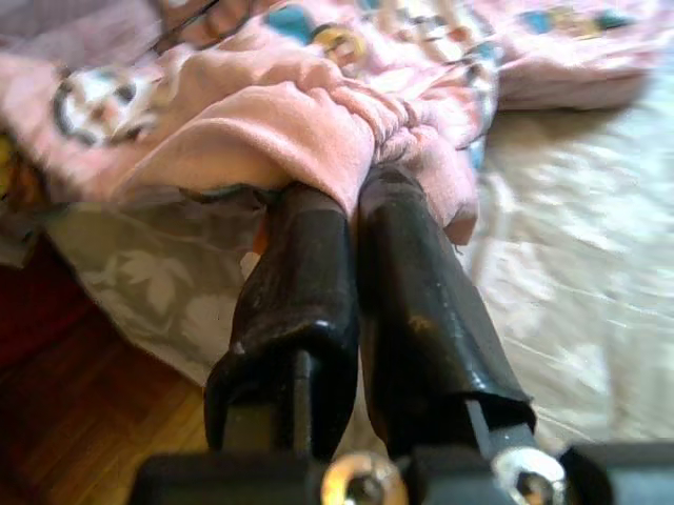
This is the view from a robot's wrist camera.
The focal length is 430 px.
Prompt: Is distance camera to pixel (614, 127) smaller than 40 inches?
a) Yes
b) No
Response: a) Yes

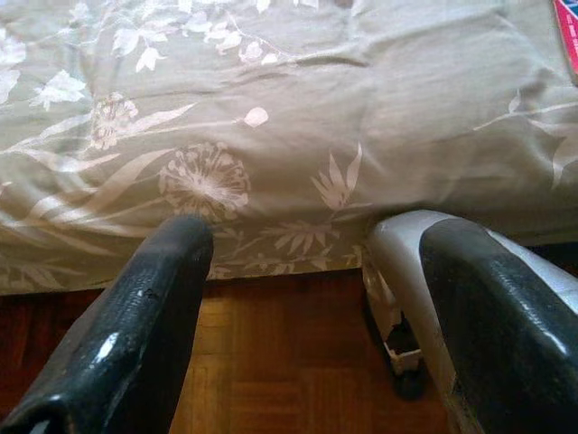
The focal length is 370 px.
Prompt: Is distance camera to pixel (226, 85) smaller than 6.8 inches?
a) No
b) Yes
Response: a) No

